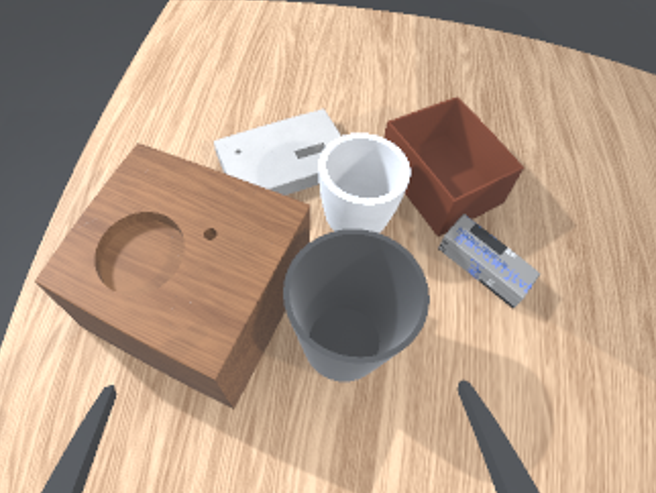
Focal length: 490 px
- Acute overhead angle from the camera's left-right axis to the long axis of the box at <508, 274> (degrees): 42 deg
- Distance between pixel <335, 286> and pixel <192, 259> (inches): 3.4 inches
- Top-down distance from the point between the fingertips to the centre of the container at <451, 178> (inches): 8.7 inches
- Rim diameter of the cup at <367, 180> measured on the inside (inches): 1.9 inches
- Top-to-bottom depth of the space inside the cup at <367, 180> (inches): 1.7 inches
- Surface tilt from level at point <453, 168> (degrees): 0 deg
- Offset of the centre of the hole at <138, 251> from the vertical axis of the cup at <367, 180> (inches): 5.7 inches
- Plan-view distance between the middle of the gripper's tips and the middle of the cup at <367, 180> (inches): 6.6 inches
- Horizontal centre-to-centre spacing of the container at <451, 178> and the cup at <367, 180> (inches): 2.9 inches
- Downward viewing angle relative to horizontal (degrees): 60 deg
